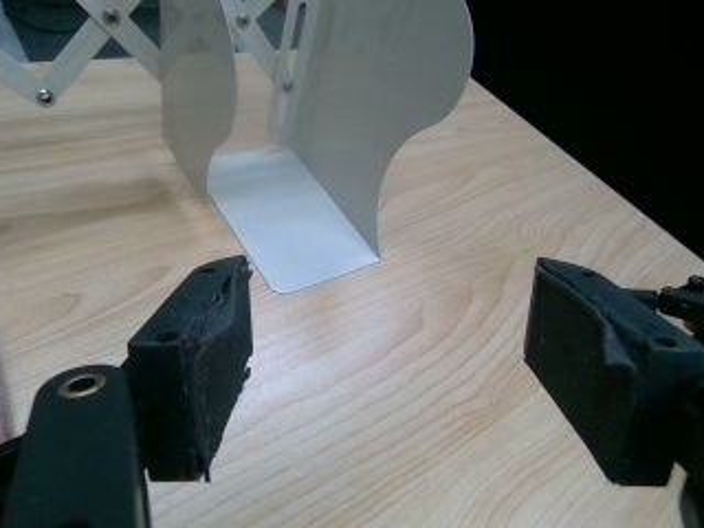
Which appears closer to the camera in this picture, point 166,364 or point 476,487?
point 166,364

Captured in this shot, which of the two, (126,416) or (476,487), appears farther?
(476,487)

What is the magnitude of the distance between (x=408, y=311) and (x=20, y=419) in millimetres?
218

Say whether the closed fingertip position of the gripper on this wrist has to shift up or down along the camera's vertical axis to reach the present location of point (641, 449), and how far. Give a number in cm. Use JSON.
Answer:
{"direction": "down", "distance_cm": 2.0}

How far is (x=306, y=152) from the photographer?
0.377 m

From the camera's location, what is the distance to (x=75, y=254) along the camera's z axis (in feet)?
0.891

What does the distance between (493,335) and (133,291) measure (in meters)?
0.230

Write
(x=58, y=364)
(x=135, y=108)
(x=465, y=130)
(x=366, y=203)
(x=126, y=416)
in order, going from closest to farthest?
(x=126, y=416), (x=58, y=364), (x=366, y=203), (x=135, y=108), (x=465, y=130)

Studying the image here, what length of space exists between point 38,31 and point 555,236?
168.9 cm

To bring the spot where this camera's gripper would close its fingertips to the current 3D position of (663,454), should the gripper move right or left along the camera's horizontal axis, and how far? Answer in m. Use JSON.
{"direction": "right", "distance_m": 0.038}

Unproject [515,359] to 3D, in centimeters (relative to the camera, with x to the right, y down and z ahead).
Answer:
(10.8, 6.3, 31.7)

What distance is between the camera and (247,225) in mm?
325

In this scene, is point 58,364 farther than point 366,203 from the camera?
No

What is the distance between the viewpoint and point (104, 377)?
67mm

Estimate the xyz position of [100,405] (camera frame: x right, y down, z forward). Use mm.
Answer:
(-33, 19, 62)

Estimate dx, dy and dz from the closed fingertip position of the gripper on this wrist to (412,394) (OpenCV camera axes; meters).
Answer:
(0.027, 0.068, 0.162)

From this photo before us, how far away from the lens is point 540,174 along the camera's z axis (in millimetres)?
491

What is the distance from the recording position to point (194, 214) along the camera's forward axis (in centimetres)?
31.9

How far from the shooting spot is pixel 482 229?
0.401 m

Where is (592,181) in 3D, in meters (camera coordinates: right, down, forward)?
(0.259, -0.089, 0.517)

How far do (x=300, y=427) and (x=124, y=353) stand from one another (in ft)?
0.322

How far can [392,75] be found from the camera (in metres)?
0.285

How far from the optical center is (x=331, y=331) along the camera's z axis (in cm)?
28.9

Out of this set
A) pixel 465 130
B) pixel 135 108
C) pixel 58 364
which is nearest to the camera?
pixel 58 364

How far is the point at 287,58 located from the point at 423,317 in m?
0.207

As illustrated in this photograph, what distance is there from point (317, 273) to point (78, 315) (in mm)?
140

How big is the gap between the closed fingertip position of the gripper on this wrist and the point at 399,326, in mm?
197
